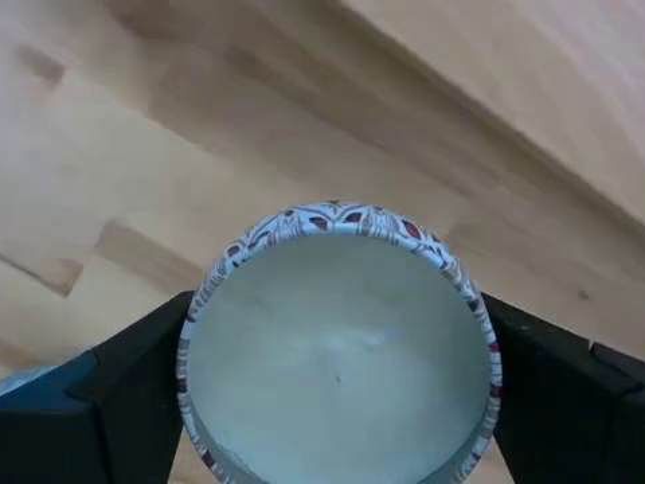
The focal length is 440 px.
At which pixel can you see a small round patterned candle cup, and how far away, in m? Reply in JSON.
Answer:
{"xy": [339, 356], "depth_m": 0.086}

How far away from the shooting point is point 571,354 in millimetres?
76

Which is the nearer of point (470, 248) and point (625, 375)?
point (625, 375)

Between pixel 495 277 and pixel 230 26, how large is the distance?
15.4cm

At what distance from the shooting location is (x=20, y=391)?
5.9 centimetres

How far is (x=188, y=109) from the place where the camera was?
0.579 ft

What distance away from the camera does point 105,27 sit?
6.66 inches

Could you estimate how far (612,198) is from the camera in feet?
0.490

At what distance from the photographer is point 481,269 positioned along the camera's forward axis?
19.4 centimetres

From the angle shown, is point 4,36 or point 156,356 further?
point 4,36

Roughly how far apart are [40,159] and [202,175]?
0.069 metres

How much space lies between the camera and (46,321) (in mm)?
188

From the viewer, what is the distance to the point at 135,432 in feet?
0.224

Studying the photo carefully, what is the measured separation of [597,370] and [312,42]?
153mm

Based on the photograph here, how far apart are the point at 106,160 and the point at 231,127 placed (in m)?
0.055

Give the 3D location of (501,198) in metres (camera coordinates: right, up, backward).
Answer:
(0.076, 0.019, -0.189)

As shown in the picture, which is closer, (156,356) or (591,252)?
(156,356)

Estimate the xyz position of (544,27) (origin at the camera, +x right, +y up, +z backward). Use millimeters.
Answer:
(69, 67, -138)
